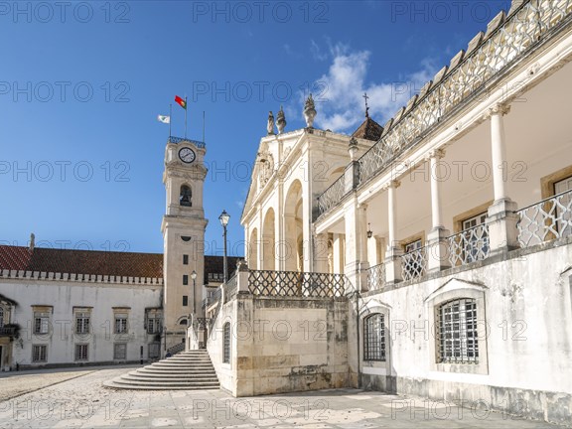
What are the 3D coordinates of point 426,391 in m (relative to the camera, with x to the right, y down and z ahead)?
(2.92, 3.69, 10.35)

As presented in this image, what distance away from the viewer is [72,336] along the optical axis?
37.5 metres

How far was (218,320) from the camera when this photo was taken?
16.3 m

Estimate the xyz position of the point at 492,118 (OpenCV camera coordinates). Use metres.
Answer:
(3.79, -1.76, 9.16)

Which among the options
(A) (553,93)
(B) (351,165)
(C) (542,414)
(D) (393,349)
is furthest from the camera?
(B) (351,165)

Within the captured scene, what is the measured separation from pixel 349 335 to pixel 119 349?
96.7 feet

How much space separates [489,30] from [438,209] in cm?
374

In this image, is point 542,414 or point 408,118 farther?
point 408,118

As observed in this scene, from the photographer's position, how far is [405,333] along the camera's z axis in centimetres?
1135

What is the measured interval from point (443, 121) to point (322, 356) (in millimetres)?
6956

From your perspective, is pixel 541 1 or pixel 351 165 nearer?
pixel 541 1

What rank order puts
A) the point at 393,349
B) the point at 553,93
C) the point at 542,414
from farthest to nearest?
the point at 393,349
the point at 553,93
the point at 542,414

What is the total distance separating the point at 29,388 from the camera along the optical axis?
58.3ft

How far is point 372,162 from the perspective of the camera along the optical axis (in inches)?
560

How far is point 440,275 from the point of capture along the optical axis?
10.2m

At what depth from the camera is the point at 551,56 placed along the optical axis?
7682 millimetres

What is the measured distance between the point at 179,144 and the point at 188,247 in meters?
9.12

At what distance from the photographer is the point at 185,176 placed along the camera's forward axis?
4254 centimetres

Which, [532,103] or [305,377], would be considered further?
[305,377]

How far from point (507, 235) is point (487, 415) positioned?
3.00 metres

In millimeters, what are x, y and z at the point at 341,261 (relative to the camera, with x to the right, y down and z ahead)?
(2185, 1869, 19764)

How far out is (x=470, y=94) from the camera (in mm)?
9542

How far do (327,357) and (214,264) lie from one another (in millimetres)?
32698
